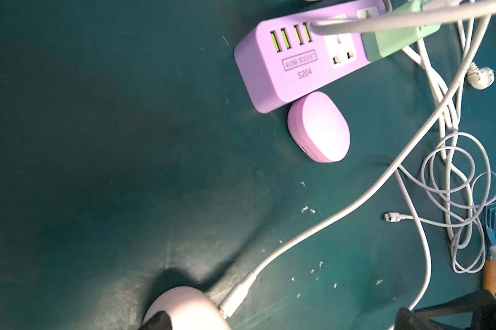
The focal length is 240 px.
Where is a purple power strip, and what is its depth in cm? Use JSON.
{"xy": [288, 65], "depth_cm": 15.7}
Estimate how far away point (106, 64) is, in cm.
12.7
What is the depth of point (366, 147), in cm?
25.8
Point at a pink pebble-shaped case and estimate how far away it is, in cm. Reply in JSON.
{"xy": [190, 327], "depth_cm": 12.9}
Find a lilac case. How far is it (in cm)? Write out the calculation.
Position in the image: (317, 126)
Edge pixels: (297, 144), (342, 114)
Size in pixels = √((342 − 297)² + (144 − 114)²) = 54 px
Real size ≈ 4.5 cm
Depth = focal length × real size ÷ size in pixels = 240 × 4.5 ÷ 54 = 20.0 cm
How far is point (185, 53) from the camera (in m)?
0.149
